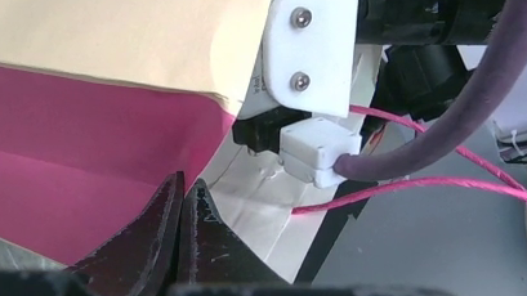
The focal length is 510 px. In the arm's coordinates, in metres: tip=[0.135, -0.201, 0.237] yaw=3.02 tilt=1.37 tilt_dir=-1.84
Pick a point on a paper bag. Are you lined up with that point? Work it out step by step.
Paper bag: pixel (16, 59)
Spot straight below the gripper: (92, 231)
Error right in the picture: about -0.053 m
Error up in the picture: about 0.029 m
Picture right, in the arm's axes = (cos(yaw), sin(yaw)) = (cos(3.02), sin(3.02)) = (-0.993, 0.121)
Picture up, in the arm's axes = (-sin(yaw), cos(yaw)) = (-0.121, -0.993)
Move = error right * picture right + error up * picture up = -0.053 * (-0.993, 0.121) + 0.029 * (-0.121, -0.993) = (0.049, -0.035) m
New position = tip + move = (0.135, -0.201) + (0.049, -0.035) = (0.184, -0.236) m
Distance to move = sqrt(0.049^2 + (-0.035)^2) = 0.060 m
Lined up (within 0.02 m)? 0.060 >= 0.02, so no
